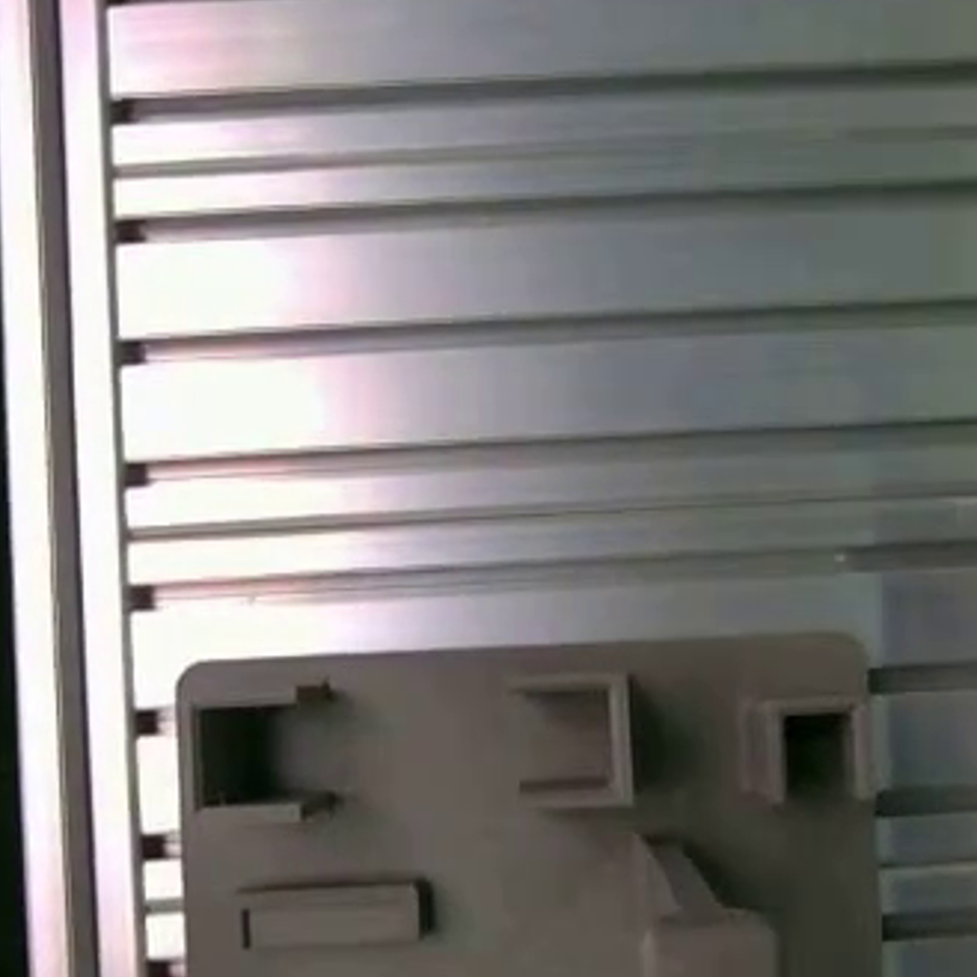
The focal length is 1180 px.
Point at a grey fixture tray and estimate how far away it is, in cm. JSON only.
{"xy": [536, 886], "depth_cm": 36.9}
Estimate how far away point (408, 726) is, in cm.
37.0
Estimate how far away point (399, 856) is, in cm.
36.8
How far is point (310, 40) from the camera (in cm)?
38.3
